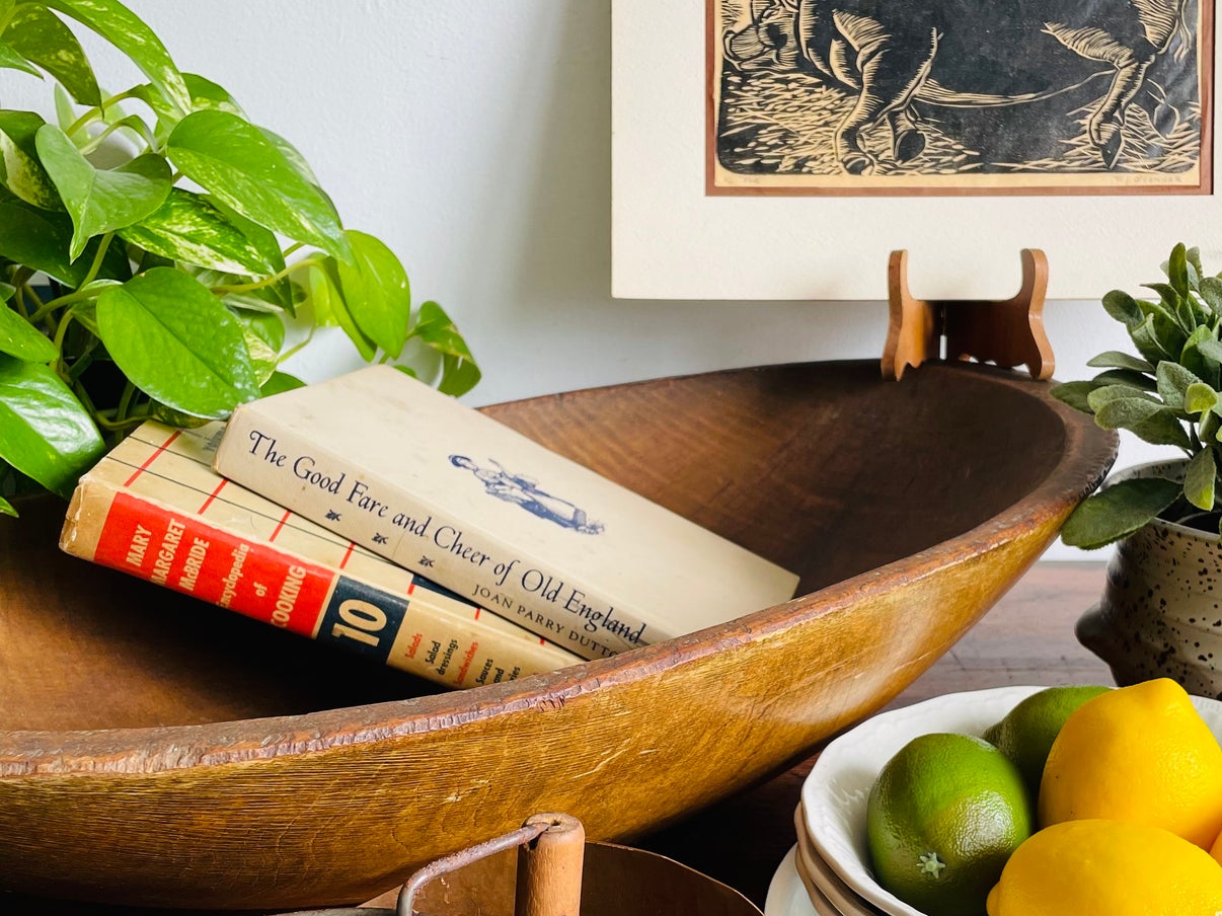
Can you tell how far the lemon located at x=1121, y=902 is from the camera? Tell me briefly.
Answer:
That's 0.461 m.
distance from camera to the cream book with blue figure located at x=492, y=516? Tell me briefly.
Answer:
Approximately 0.657 m.
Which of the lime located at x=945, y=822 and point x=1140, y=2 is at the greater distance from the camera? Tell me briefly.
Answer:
point x=1140, y=2
